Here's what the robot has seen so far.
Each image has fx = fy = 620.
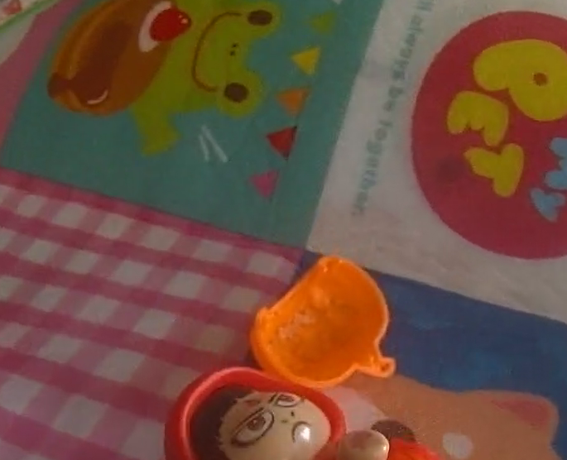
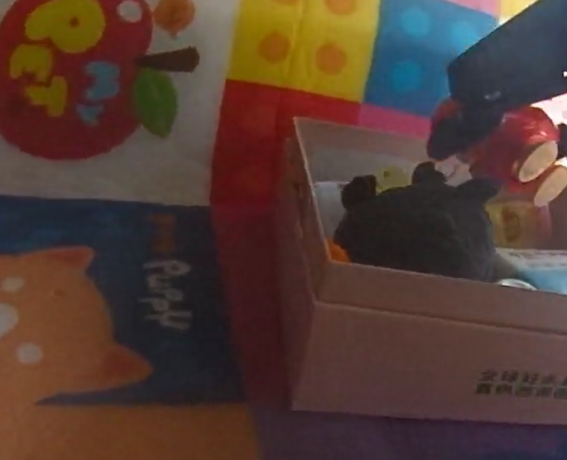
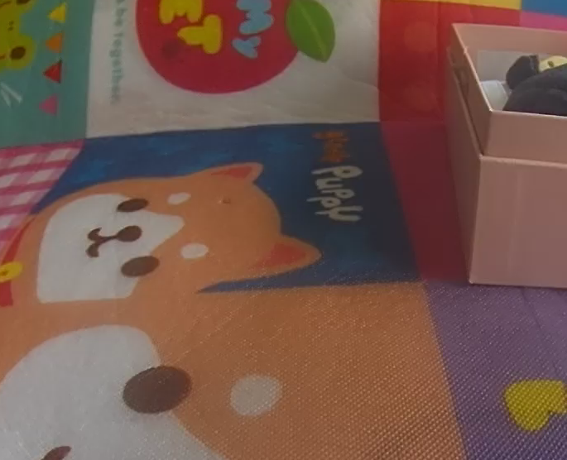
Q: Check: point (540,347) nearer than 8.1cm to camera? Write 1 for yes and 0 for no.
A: 0
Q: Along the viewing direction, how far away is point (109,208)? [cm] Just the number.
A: 31.9
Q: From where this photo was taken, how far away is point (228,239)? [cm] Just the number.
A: 27.4
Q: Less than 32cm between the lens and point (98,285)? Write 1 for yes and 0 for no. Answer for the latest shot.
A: 1
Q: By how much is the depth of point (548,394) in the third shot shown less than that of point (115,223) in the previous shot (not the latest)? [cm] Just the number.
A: 19.8
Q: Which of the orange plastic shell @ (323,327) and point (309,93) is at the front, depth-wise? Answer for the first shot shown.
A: orange plastic shell @ (323,327)
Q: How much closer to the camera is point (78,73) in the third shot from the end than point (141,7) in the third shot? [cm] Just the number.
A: 6.2
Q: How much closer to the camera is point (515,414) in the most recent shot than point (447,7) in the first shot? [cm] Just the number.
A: 14.4
